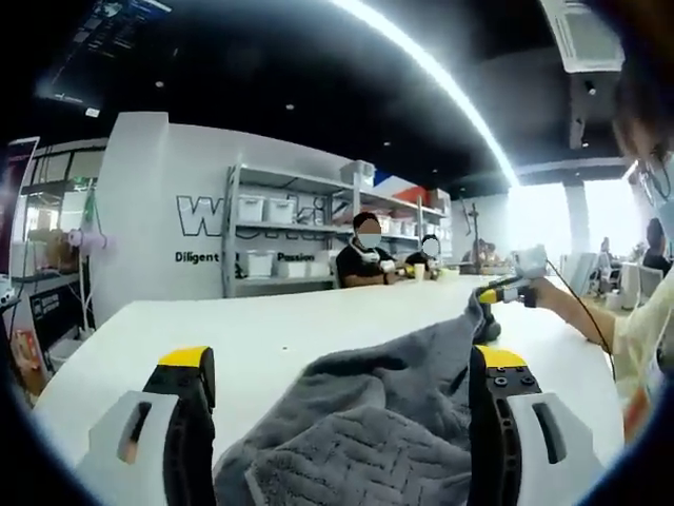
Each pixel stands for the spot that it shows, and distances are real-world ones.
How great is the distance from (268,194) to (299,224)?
2.417ft

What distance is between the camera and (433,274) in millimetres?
1583

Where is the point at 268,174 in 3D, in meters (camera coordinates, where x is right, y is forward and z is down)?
(-0.772, 2.187, -0.830)

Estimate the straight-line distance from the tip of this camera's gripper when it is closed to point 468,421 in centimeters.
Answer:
19.6

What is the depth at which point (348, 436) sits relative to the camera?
0.108 metres

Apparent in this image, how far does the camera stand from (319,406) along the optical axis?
215 mm

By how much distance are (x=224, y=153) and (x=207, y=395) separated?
2.930 m

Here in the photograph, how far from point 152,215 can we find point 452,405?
2743 mm

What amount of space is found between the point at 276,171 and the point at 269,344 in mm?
2102

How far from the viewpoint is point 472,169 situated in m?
3.939

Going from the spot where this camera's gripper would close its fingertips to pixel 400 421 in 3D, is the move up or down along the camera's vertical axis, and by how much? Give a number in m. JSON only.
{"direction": "down", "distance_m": 0.078}

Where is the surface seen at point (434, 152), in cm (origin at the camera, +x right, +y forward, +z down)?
(164.6, 339.1, -175.8)

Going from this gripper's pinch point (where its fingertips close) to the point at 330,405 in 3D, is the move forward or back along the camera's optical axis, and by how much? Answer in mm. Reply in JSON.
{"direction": "forward", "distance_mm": 92}

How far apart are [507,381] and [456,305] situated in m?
0.776

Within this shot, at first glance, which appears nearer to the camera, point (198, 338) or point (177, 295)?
point (198, 338)

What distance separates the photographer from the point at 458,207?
16.963 feet

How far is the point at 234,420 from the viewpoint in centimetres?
17.9

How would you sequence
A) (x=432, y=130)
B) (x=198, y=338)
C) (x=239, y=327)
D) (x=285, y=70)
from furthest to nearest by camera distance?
(x=432, y=130), (x=285, y=70), (x=239, y=327), (x=198, y=338)

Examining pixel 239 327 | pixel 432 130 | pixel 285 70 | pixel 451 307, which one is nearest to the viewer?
pixel 239 327

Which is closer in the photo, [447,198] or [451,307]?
[451,307]

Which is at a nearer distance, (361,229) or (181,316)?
(181,316)

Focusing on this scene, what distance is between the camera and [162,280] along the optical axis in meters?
1.846

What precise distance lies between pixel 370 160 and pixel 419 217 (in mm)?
1327

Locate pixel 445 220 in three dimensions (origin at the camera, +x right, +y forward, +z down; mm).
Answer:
(2490, 4828, -750)

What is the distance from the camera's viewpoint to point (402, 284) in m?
1.399

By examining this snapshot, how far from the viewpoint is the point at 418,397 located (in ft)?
0.715

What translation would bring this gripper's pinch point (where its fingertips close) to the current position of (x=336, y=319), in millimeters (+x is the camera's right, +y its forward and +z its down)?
(-10, 515, 148)
